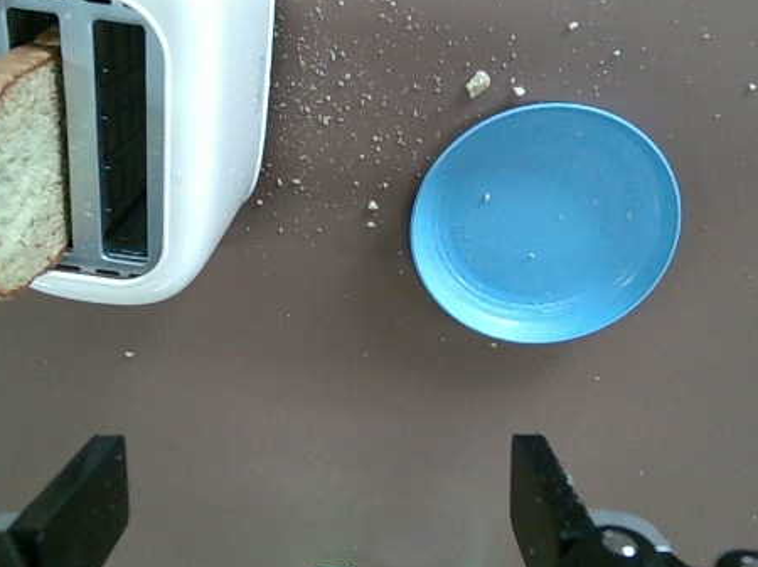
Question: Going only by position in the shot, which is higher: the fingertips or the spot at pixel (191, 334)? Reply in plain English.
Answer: The spot at pixel (191, 334) is higher in the shot.

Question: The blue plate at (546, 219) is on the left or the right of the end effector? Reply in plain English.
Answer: The blue plate at (546, 219) lies to the gripper's right.

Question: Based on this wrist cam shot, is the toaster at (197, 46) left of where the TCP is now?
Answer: yes

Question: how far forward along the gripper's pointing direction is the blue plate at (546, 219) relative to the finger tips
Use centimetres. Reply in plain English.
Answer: Ignoring sideways offset, the blue plate at (546, 219) is ahead of the fingertips along the approach axis by 33.8 cm.

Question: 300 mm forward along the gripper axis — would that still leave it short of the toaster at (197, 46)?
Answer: no

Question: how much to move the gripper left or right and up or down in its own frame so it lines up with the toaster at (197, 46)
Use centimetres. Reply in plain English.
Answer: The in-plane displacement from the gripper axis to the toaster at (197, 46) amounts to 6.8 cm left and 12.3 cm up.

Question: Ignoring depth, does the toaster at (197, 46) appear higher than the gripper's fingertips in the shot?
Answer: Yes.

